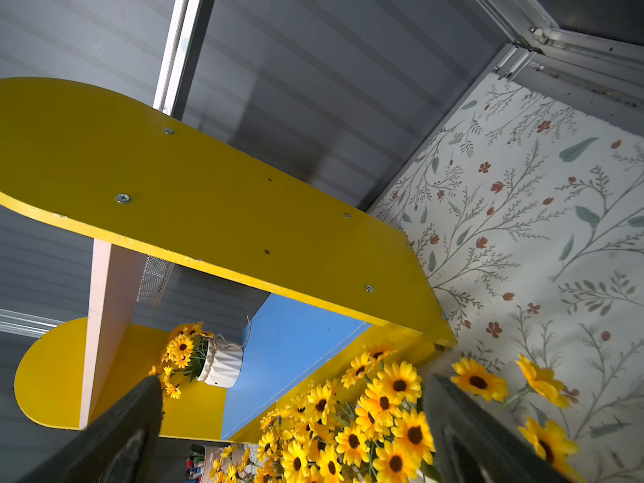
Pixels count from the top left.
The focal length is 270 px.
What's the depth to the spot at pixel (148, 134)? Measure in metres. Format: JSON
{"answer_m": 0.280}

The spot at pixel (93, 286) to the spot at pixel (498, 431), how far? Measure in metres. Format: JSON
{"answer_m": 0.291}

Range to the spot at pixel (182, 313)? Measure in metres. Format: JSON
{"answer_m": 0.879}

